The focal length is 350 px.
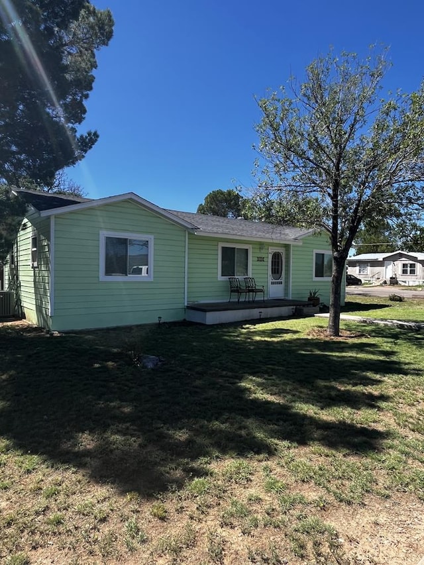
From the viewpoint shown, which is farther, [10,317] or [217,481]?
[10,317]

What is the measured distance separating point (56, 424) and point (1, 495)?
1.07m

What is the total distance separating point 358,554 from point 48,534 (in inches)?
70.8

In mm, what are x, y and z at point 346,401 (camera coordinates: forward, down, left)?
(4195, 1429, -1616)

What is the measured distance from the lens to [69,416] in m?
3.71

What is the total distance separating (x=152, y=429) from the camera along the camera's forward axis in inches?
135

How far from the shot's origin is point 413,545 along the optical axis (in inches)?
79.7

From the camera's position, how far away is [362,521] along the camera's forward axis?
2213mm

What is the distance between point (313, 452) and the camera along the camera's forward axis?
3.03 metres

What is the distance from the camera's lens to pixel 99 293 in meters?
9.20

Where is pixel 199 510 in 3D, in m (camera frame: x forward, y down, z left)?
(2.30, 1.50, 0.08)

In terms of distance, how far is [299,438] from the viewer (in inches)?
128

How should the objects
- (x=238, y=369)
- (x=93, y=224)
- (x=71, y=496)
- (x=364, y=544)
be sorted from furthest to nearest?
1. (x=93, y=224)
2. (x=238, y=369)
3. (x=71, y=496)
4. (x=364, y=544)

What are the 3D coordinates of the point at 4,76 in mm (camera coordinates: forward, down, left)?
(8641, -5086, 5111)

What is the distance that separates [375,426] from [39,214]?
8.49 metres

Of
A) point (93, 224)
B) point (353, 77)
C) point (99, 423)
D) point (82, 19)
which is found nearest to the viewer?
point (99, 423)

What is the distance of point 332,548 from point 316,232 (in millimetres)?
8505

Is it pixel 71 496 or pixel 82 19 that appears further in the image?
pixel 82 19

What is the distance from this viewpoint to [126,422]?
3578 millimetres

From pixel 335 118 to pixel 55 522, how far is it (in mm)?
8217

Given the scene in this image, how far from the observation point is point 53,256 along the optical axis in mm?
8414

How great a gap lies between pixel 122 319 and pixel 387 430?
297 inches

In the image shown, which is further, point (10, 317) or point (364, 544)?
point (10, 317)
